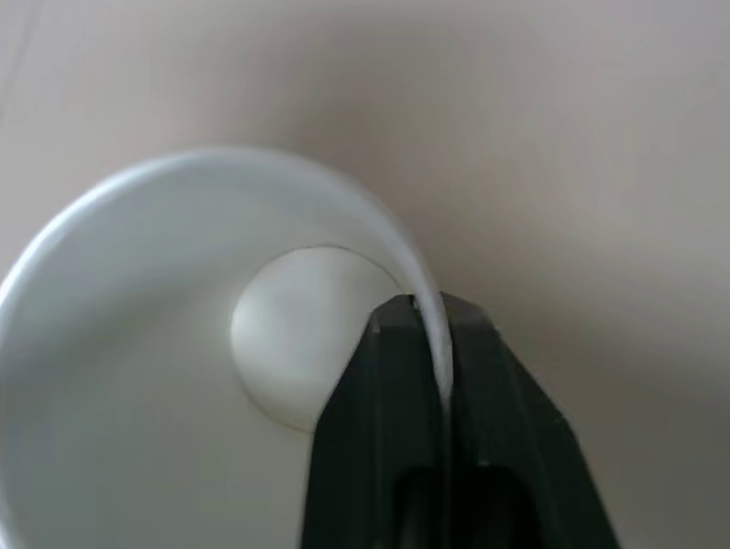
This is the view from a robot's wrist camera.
Query: Compared with the surface at (x=212, y=354), is the surface at (x=439, y=366) farther from the camera? Return a boolean.
Result: false
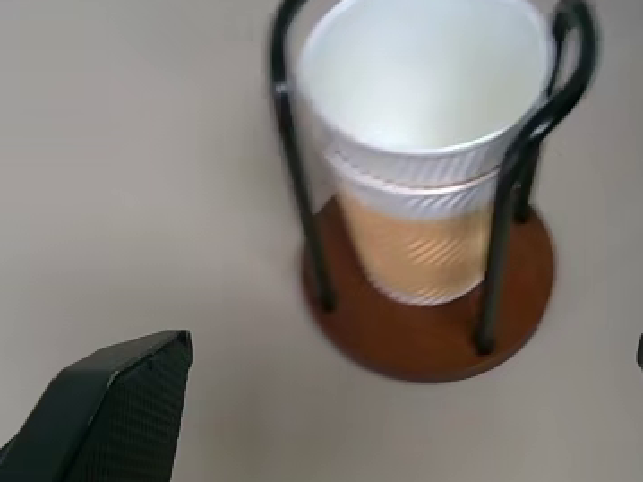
Query: Compared with the surface at (x=502, y=255), is the surface at (x=548, y=364) farther from the camera? Return a boolean.
Result: true
